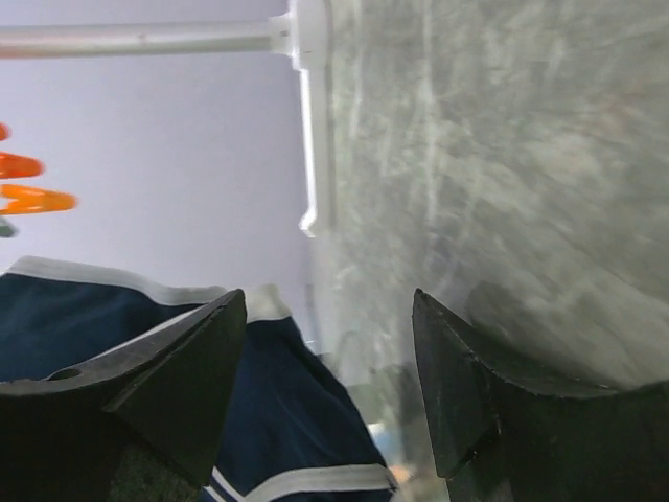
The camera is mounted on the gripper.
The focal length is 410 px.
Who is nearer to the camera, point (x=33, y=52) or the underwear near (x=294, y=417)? It's the underwear near (x=294, y=417).
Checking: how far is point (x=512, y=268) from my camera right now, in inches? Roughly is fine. Roughly 4 in.
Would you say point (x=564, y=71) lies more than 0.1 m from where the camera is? No.
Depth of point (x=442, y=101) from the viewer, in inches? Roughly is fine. Around 5 in.
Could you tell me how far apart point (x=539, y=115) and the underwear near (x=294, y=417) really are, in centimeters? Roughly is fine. About 14 cm apart.
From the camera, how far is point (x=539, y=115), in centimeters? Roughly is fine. Close to 9 cm.
